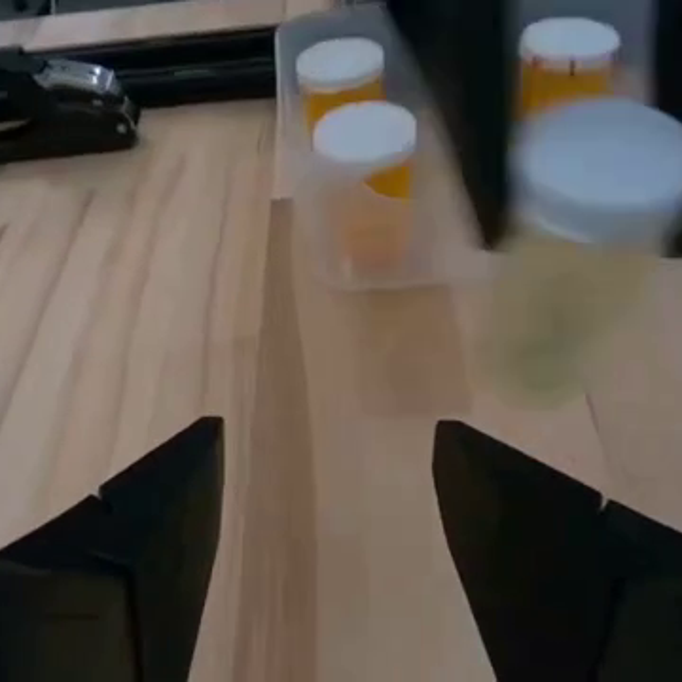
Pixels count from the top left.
If a tracker's offset is estimated x minus true x (rightward positive), and it put the estimate on the bottle located at column 610, row 163 when the truth was the white cap located at column 341, row 63, is the offset negative or positive?
[A] negative
[B] positive
[B]
If the robot was trying to centre the bottle located at column 610, row 163, did its aim overshoot to the left?
[A] yes
[B] no
[A]
